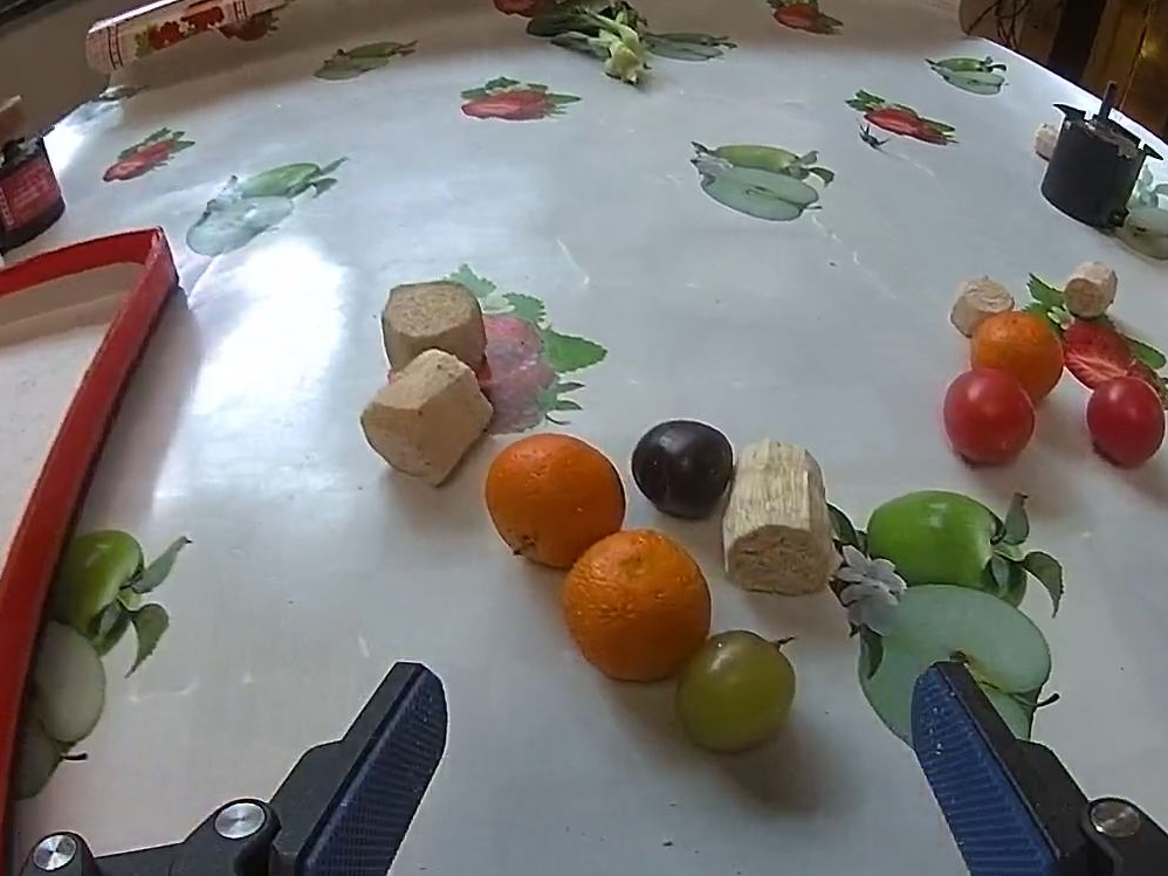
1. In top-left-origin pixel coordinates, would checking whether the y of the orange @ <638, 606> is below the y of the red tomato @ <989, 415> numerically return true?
no
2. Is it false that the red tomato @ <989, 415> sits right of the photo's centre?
no
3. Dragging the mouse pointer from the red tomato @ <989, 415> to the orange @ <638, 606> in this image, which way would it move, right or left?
left
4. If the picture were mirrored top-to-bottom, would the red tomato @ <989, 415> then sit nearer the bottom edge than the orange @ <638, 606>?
yes
